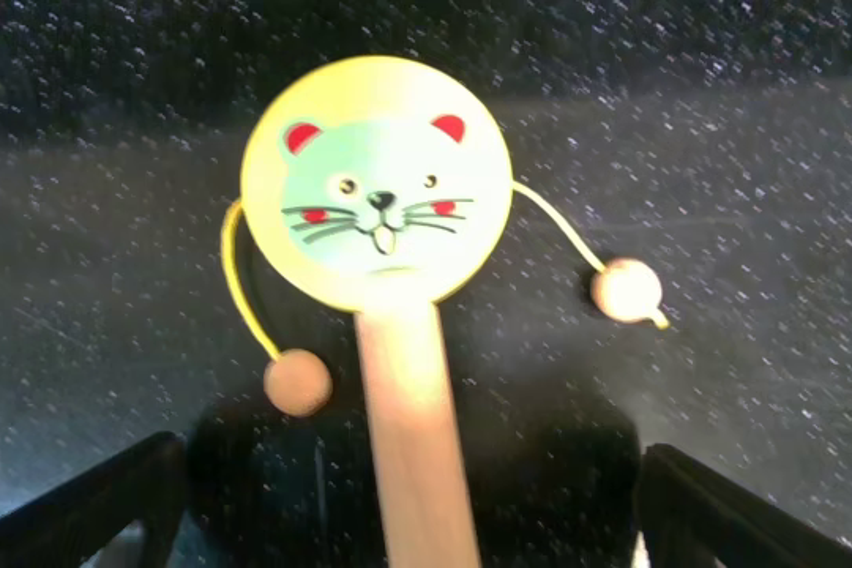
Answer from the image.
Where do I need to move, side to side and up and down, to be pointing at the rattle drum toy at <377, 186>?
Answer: left: 6 mm; up: 47 mm
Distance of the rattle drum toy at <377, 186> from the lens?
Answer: 89 mm
